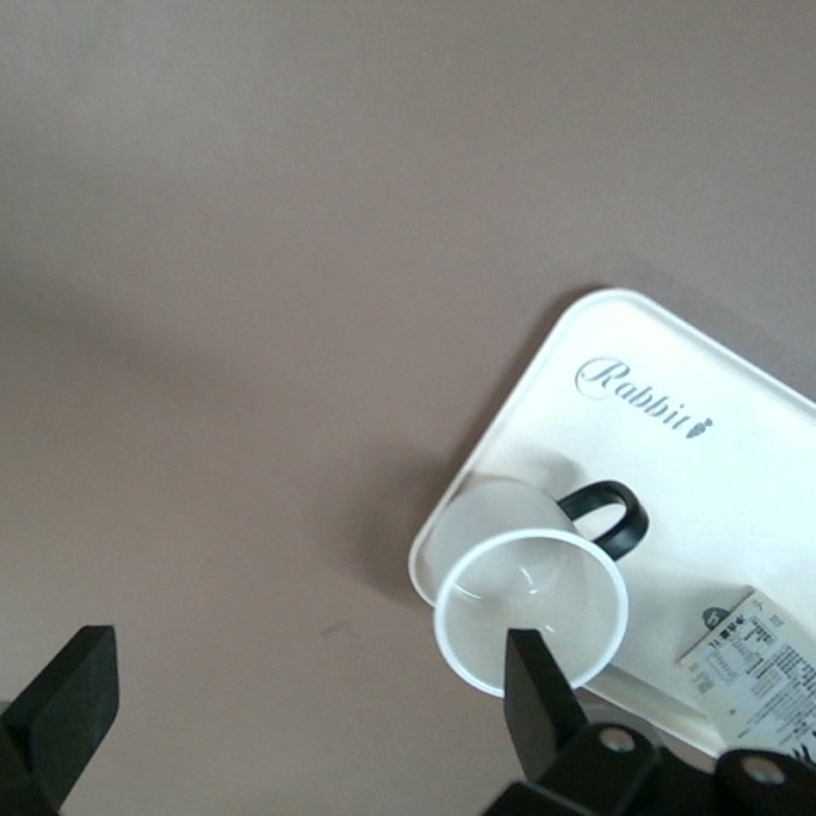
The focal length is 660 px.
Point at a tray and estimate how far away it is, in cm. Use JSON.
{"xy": [764, 493], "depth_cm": 40.1}
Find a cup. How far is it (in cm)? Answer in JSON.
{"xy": [510, 565], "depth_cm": 40.8}
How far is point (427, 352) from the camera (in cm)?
38.6
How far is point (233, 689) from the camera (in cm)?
44.1
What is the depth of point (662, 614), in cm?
42.2
